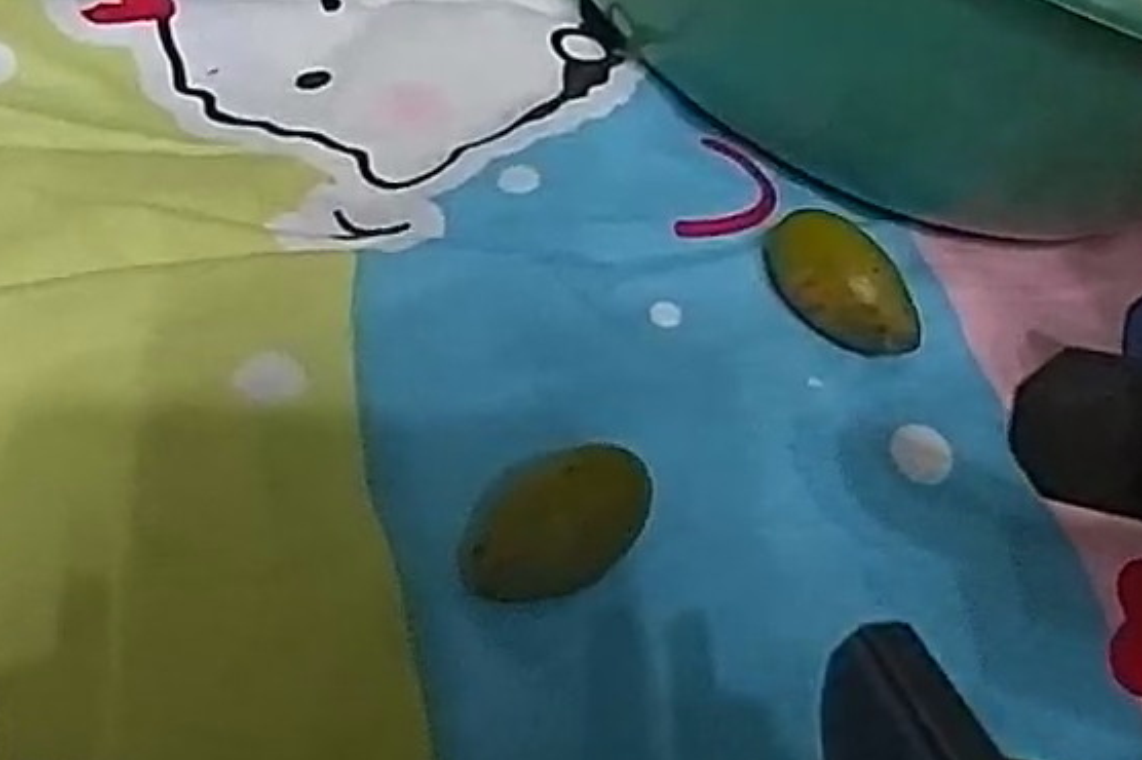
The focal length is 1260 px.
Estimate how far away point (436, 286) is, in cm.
20.7
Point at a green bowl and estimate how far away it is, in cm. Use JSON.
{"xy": [968, 79], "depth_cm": 20.2}
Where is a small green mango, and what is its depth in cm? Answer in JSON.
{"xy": [557, 516], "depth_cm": 17.2}
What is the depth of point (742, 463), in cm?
19.8
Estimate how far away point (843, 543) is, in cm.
19.1
